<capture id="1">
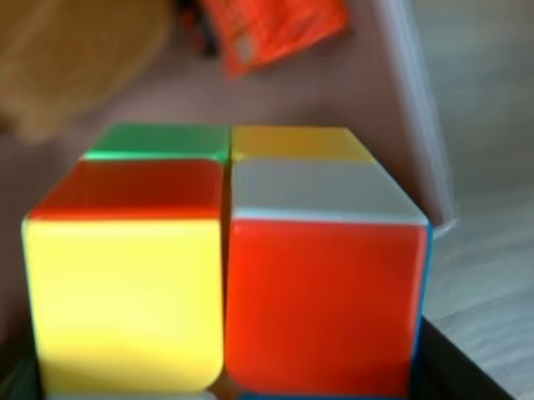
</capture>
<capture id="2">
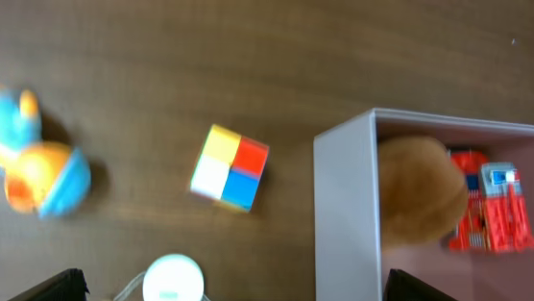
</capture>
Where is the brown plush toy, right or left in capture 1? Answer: left
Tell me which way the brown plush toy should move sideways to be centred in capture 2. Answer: left
